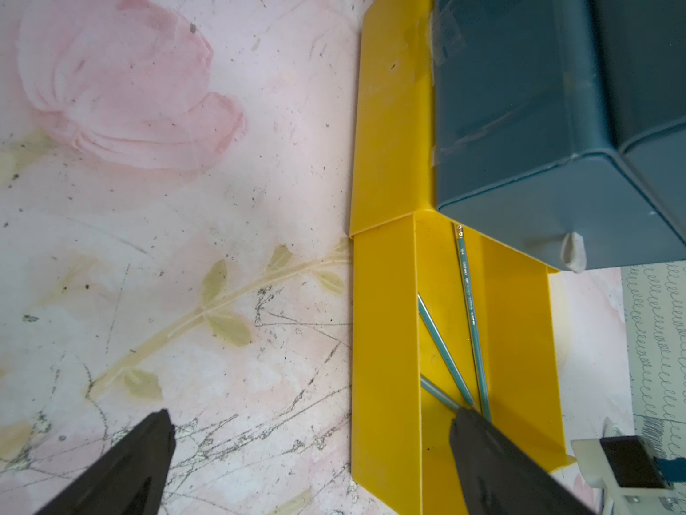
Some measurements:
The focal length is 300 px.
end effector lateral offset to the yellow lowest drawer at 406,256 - right: 5.7 centimeters
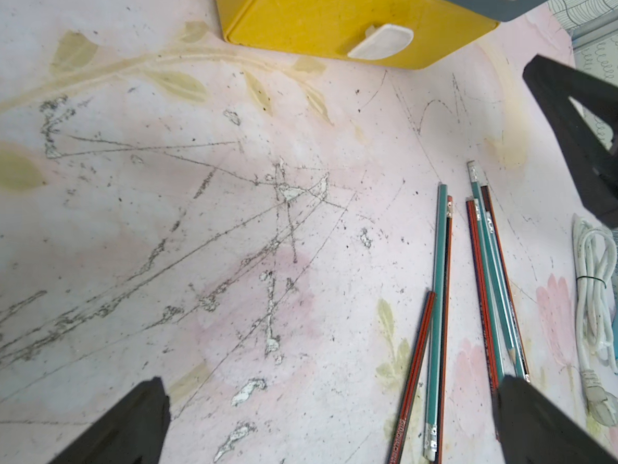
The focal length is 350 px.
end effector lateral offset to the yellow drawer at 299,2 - left: 1.6 centimeters
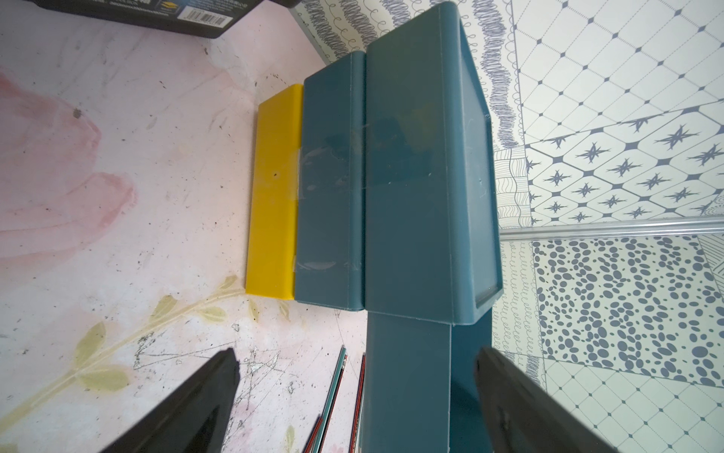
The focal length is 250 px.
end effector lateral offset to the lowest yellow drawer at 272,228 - left: 8.2 centimeters
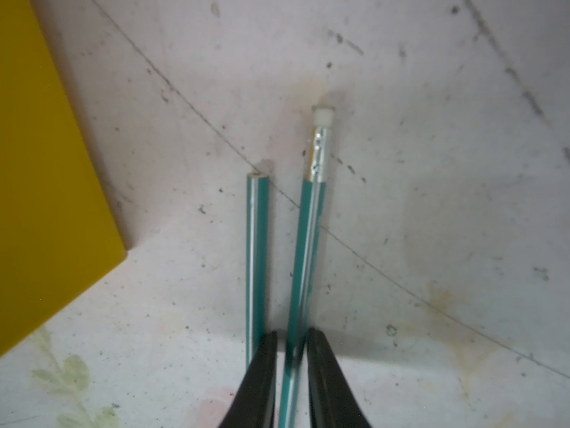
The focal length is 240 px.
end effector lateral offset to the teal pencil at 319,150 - right: 0.8 centimeters
